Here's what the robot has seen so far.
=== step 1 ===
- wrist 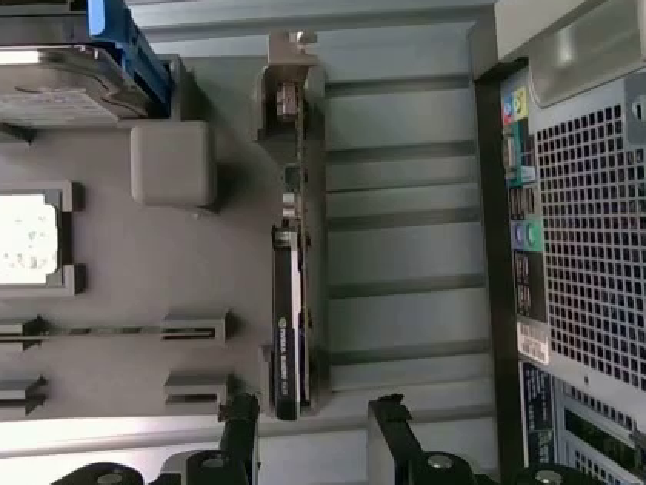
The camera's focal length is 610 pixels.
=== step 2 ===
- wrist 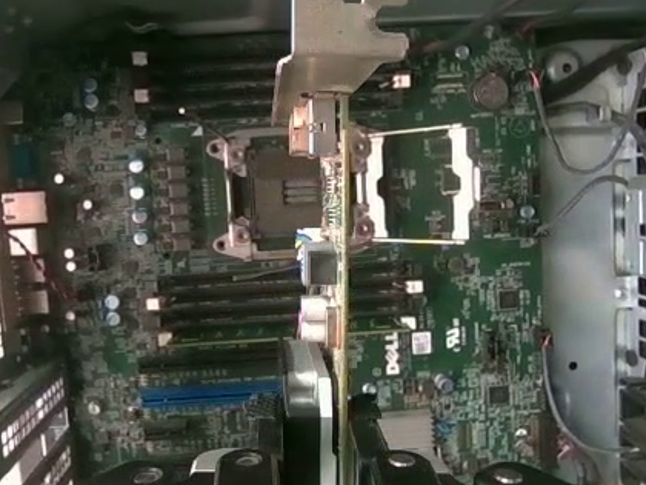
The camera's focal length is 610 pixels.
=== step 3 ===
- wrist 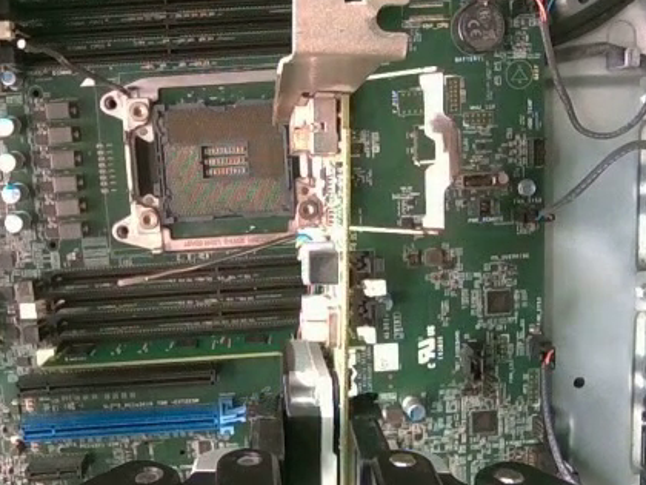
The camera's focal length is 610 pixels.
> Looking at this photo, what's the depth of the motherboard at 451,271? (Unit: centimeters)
Around 28 centimetres
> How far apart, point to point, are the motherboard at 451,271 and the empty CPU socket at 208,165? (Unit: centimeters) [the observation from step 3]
Around 12 centimetres
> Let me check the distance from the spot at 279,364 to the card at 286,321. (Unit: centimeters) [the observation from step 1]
Around 2 centimetres
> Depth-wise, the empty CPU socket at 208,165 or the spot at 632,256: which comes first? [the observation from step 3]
The empty CPU socket at 208,165
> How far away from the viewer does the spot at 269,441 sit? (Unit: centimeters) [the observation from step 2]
Around 12 centimetres
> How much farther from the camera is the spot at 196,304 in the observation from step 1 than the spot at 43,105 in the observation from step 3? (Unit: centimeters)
10 centimetres
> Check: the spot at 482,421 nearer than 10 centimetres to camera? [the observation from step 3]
No
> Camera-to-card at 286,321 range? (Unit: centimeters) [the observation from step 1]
Around 28 centimetres
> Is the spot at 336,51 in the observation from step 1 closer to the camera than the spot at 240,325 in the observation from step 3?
No
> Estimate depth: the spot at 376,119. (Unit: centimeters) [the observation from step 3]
Around 27 centimetres
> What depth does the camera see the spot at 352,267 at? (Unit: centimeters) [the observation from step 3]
Around 27 centimetres
